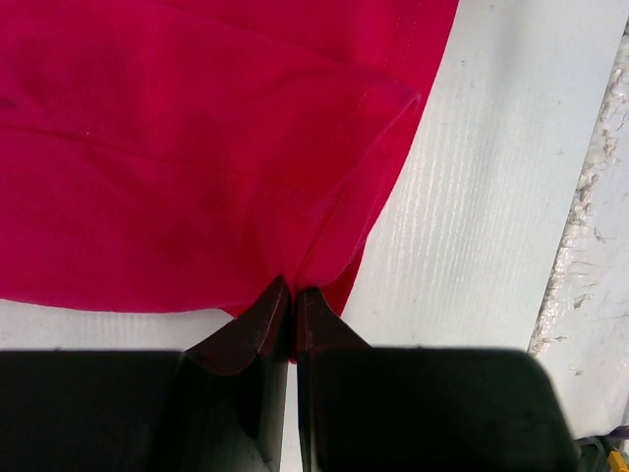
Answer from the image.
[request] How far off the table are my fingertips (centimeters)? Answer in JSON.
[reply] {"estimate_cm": 2.3}
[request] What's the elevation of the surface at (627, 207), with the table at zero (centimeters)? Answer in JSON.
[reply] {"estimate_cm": 0.0}
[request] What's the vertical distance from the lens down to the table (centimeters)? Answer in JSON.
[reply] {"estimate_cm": 15.7}
